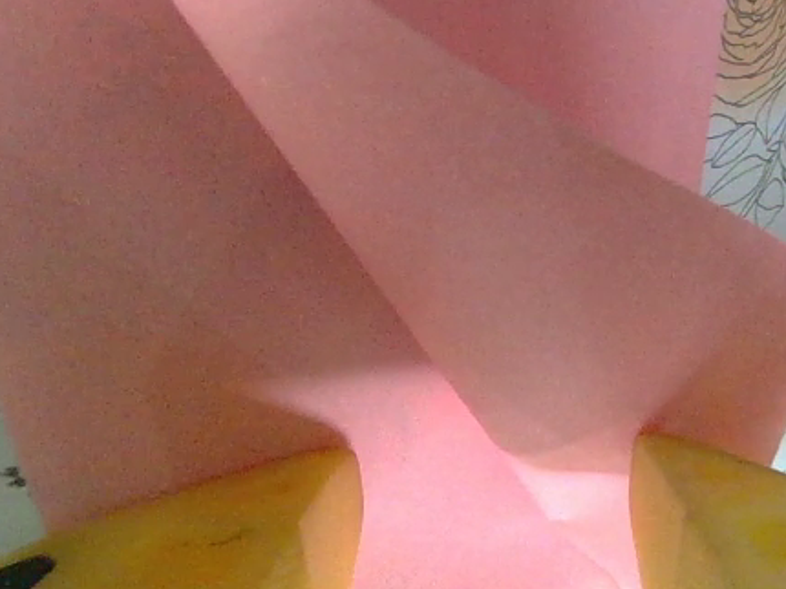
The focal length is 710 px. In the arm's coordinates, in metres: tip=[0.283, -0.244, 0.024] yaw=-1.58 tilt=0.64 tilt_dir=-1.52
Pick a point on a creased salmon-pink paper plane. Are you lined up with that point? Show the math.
Creased salmon-pink paper plane: pixel (302, 85)
Going straight down, the gripper lands at: (453, 437)
Offset right in the image ~ -0.016 m
Offset up in the image ~ 0.053 m
Image right, in the arm's axes = (cos(yaw), sin(yaw)) = (cos(-1.58), sin(-1.58)) = (-0.009, -1.000)
Image up, in the arm's axes = (-sin(yaw), cos(yaw)) = (1.000, -0.009)
Move = offset right * image right + offset up * image up = -0.016 * (-0.009, -1.000) + 0.053 * (1.000, -0.009) = (0.053, 0.016) m
Goal = tip + move = (0.283, -0.244) + (0.053, 0.016) = (0.336, -0.228) m
Length of the move = sqrt(0.053**2 + 0.016**2) = 0.055 m
Lined up (within 0.02 m)? 0.055 >= 0.02, so no
